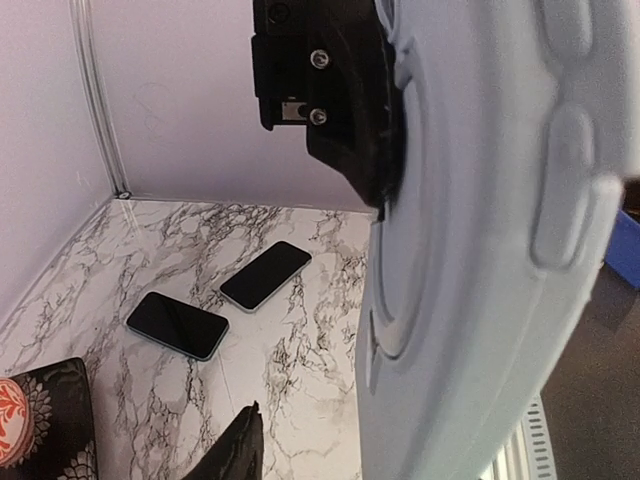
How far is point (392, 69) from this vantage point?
0.225 ft

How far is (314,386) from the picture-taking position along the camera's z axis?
1.224 ft

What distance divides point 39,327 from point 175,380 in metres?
0.28

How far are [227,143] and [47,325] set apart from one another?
49.4 centimetres

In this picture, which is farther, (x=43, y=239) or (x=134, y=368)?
(x=43, y=239)

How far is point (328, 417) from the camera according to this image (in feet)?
1.12

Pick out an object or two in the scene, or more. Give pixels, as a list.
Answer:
- pale case (480, 250)

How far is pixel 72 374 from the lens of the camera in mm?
331

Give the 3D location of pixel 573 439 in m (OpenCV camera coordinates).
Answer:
(0.310, 0.241, 0.296)

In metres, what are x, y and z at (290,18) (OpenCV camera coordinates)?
(-0.013, -0.082, 0.101)

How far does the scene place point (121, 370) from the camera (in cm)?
36.7

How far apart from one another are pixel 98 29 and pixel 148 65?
6.48 inches

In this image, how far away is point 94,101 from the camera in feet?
1.94

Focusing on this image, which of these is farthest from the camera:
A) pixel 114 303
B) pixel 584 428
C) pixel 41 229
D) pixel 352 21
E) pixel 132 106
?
pixel 132 106

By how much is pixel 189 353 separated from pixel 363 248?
1.054ft

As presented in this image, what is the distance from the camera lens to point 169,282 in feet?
1.62

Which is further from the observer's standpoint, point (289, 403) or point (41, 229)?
point (41, 229)

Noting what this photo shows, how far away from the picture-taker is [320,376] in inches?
15.09
